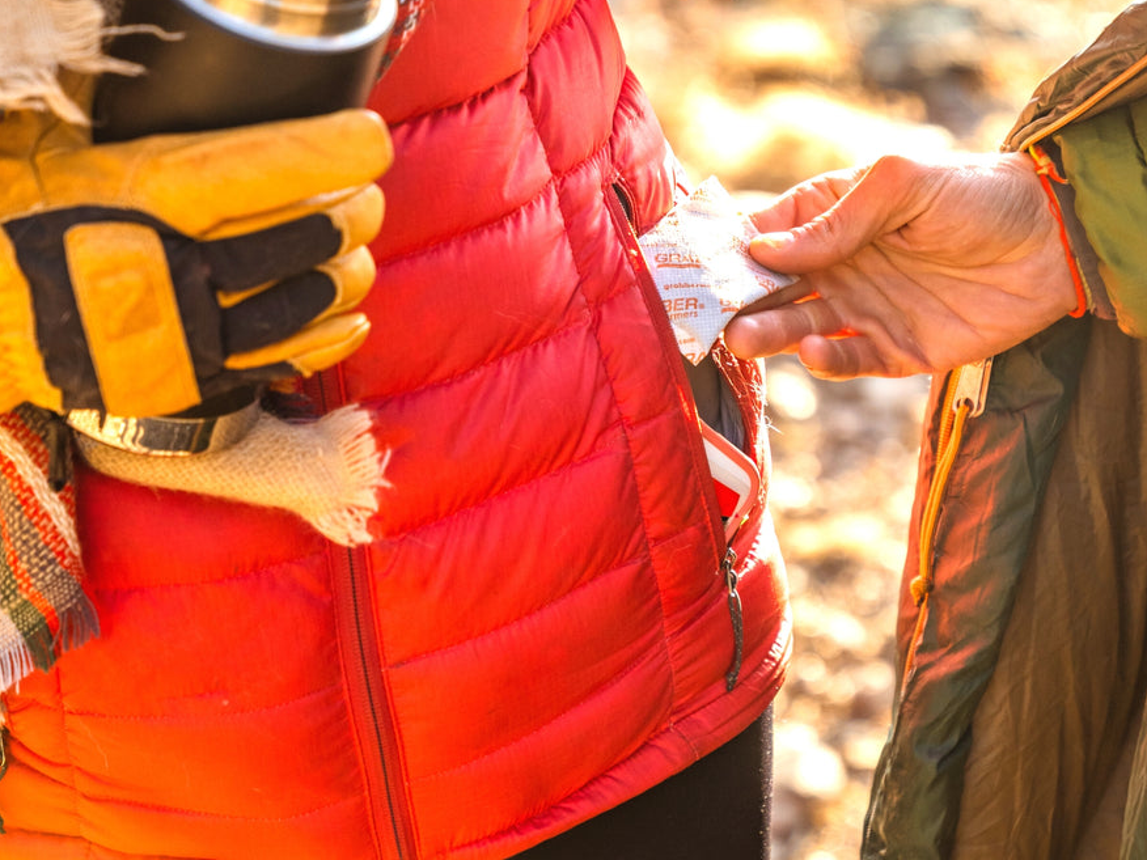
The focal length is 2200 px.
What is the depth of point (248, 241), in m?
0.721
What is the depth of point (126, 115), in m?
0.719
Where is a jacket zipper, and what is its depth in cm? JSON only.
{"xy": [680, 378], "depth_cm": 89.2}
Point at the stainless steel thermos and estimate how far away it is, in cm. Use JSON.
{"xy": [255, 3], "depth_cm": 68.8}
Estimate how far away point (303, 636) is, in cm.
81.9
